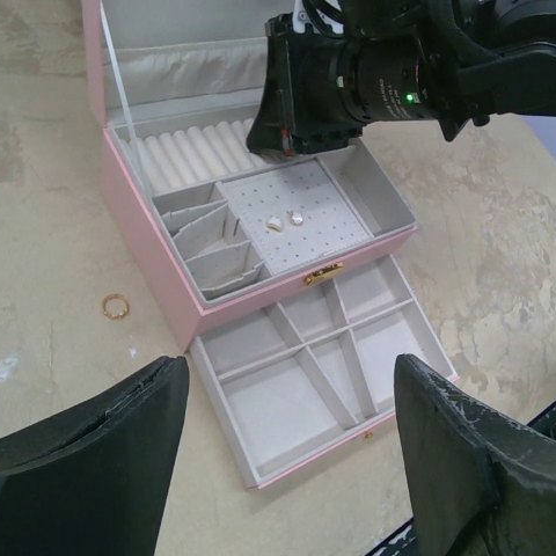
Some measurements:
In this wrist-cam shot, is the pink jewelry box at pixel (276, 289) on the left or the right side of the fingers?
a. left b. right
a
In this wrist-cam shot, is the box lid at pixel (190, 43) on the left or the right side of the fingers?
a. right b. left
b
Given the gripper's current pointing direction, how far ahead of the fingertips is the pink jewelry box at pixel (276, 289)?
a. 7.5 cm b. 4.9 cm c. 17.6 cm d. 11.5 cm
c
